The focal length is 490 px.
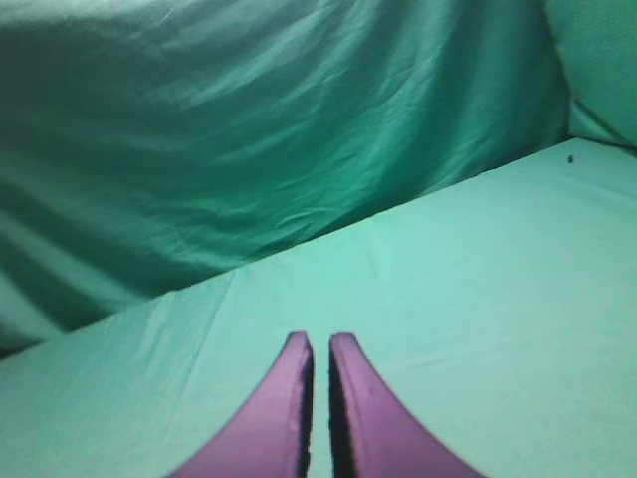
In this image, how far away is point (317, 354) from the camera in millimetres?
496

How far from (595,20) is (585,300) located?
1.095 ft

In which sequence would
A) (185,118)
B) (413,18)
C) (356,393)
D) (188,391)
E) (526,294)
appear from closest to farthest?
(356,393), (526,294), (188,391), (413,18), (185,118)

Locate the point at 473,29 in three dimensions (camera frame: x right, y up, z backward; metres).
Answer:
(0.199, 0.251, -0.643)

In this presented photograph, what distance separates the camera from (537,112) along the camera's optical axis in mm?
697

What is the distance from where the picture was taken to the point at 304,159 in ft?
2.423

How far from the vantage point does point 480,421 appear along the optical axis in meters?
0.341

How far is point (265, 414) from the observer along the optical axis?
7.9 centimetres

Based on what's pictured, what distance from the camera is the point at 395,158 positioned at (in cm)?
72.2

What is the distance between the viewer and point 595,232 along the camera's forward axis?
0.480 m

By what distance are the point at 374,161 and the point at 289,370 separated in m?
0.652

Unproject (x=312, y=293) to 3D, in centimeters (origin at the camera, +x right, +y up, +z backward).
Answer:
(-1.1, -9.0, -61.5)

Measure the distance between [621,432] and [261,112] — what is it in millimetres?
554

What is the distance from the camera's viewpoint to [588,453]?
0.290m

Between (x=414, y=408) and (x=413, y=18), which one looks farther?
(x=413, y=18)

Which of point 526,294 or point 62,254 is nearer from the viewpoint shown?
point 526,294

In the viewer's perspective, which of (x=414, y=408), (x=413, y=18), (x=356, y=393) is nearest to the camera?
(x=356, y=393)

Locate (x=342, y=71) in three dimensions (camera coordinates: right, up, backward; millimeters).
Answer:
(30, 202, -659)

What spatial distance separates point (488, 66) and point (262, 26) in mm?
307

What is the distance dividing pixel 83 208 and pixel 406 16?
1.840ft

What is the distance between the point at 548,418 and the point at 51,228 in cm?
75.8

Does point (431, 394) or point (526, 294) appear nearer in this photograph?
point (431, 394)

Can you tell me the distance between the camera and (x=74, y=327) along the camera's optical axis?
90.0 cm
